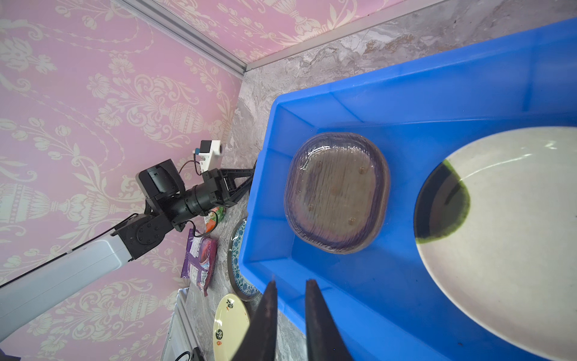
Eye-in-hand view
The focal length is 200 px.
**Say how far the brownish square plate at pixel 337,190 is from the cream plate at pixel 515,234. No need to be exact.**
Roughly 17 centimetres.

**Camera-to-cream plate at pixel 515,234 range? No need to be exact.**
16 centimetres.

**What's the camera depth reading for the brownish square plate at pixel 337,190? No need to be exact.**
28 centimetres or so.

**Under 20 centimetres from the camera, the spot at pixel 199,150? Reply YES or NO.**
NO

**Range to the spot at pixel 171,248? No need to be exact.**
Its depth is about 65 centimetres.

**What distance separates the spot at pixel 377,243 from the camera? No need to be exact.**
25 centimetres, roughly.

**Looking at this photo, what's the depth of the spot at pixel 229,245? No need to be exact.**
It's about 47 centimetres away.

